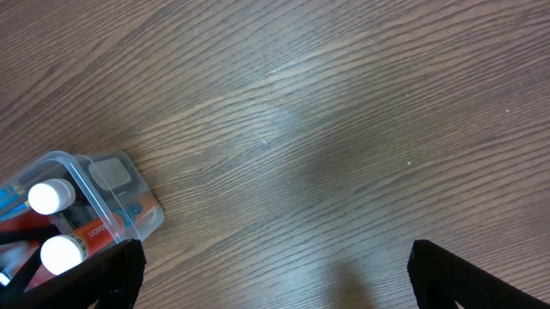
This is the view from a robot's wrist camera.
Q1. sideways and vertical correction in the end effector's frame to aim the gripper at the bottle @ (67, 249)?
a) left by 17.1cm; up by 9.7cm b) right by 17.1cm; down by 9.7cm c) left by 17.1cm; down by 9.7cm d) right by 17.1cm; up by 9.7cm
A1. c

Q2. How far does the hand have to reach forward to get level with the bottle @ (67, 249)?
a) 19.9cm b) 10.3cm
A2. b

